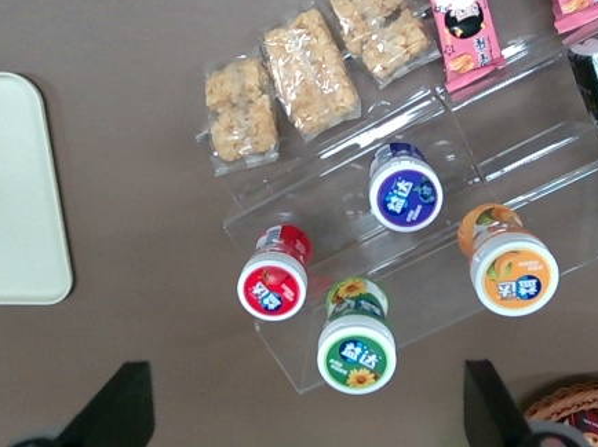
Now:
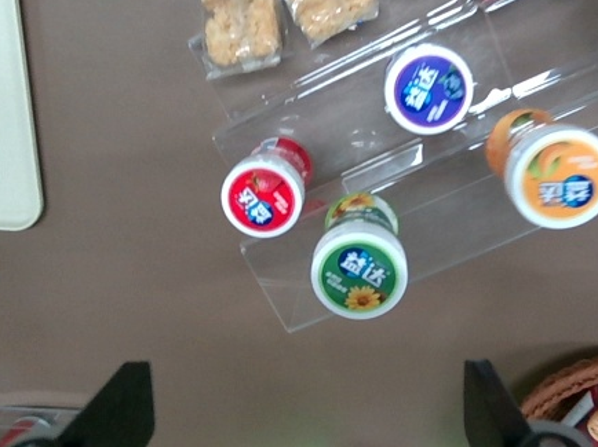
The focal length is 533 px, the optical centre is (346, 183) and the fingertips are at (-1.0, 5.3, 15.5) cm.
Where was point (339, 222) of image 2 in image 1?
[338, 312]
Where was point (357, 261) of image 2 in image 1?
[354, 349]
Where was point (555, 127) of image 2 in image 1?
[508, 236]
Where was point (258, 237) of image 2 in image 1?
[270, 320]
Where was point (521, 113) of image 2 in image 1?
[485, 209]
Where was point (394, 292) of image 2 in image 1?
[386, 371]
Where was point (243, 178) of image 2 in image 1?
[255, 274]
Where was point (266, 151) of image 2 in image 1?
[273, 247]
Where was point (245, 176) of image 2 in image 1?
[257, 273]
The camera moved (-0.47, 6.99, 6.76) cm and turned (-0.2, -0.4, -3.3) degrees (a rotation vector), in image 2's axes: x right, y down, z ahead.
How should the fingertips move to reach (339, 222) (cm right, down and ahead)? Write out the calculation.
In image 1: (338, 312)
Lens distortion: small
Corrected for the turn = (338, 312) rotated by (0.2, 0.4, 3.3) degrees = (334, 309)
Shift in y = 309 - 222 = 87 px
Pixels from centre = 309 - 183 = 126 px
Depth = (focal length · move down - pixels from centre · move ahead) / shift = (533 · 6.99 - 126 · 6.76) / 87 = (3725.67 - 851.76) / 87 = 2873.91 / 87 = 33.0 cm
Right of the camera = (x - centre x) · depth / focal length = (339 - 346) · 33.0 / 533 = -0.4 cm
Down from the camera = (y - centre y) · depth / focal length = (222 - 183) · 33.0 / 533 = 2.4 cm
Offset = (right, down, depth) - fingertips = (-0.4, 2.4, 33.0) - (-1.0, 5.3, 15.5) = (0.6, -2.9, 17.5) cm
Is that point where the fingertips would close? no
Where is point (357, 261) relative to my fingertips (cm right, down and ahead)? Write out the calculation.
In image 1: (354, 349)
Lens distortion: small
Corrected for the turn = (354, 349) rotated by (0.2, 0.4, 3.3) degrees = (348, 347)
Shift in y = 347 - 261 = 86 px
Pixels from centre = 347 - 183 = 164 px
Depth = (focal length · move down - pixels from centre · move ahead) / shift = (533 · 6.99 - 164 · 6.76) / 86 = (3725.67 - 1108.64) / 86 = 2617.03 / 86 = 30.4 cm
Right of the camera = (x - centre x) · depth / focal length = (357 - 346) · 30.4 / 533 = 0.6 cm
Down from the camera = (y - centre y) · depth / focal length = (261 - 183) · 30.4 / 533 = 4.4 cm
Offset = (right, down, depth) - fingertips = (0.6, 4.4, 30.4) - (-1.0, 5.3, 15.5) = (1.6, -0.9, 14.9) cm
Is that point where the fingertips would close? no
